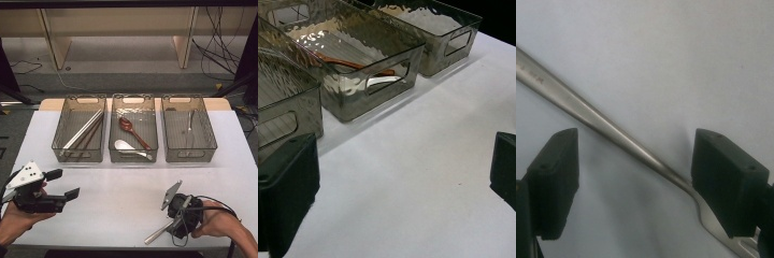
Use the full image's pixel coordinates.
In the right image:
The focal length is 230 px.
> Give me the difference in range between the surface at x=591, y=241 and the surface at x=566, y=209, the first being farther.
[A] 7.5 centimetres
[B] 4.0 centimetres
[B]
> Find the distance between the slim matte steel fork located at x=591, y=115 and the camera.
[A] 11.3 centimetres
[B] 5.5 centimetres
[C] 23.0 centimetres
[A]
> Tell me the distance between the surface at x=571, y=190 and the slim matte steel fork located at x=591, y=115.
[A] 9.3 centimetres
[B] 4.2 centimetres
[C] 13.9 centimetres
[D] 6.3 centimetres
[B]
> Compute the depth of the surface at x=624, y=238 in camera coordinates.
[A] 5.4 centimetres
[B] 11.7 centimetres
[B]
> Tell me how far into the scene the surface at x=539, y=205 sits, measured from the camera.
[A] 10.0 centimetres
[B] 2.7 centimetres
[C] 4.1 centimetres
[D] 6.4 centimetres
[D]
